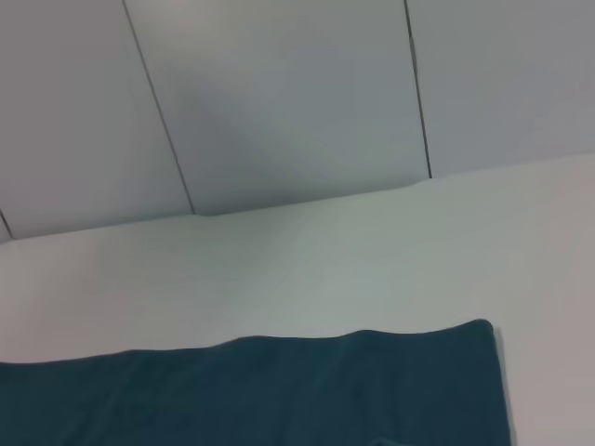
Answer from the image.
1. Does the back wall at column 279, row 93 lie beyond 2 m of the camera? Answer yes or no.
No
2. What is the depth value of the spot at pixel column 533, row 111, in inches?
About 30.0 in from the camera.
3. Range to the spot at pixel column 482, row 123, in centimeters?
78.3 cm, roughly.
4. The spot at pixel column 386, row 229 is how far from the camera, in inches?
Around 28.3 in.
